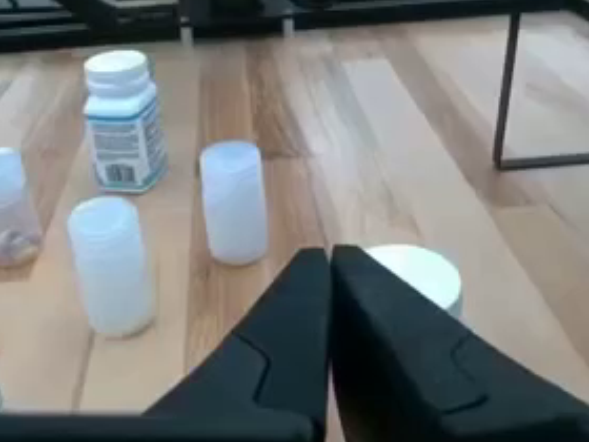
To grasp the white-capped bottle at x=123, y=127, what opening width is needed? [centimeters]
About 4.5 centimeters
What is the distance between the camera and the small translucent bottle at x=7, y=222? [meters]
About 0.370 meters
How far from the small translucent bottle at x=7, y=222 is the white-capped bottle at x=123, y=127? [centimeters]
About 9.2 centimeters
